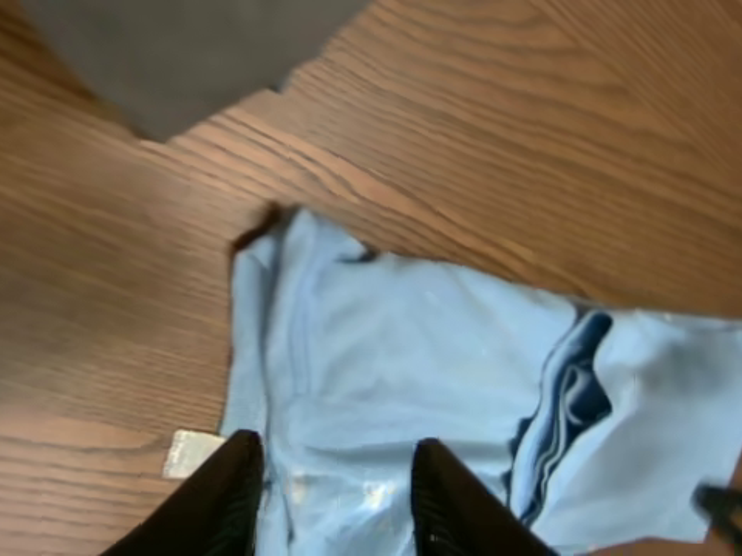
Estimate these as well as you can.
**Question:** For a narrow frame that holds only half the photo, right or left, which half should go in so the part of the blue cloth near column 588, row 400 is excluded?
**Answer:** left

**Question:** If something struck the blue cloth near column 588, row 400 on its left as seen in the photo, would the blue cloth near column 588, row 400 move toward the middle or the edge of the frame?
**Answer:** the edge

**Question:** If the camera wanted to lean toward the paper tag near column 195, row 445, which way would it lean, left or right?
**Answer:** left

